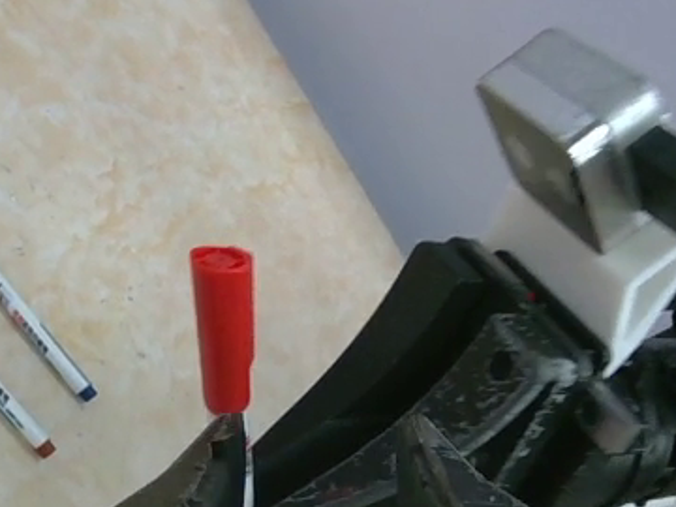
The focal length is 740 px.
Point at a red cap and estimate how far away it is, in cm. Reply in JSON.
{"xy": [224, 295], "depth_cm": 14.6}
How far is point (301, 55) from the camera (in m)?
0.779
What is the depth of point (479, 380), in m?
0.180
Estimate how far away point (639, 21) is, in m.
0.615
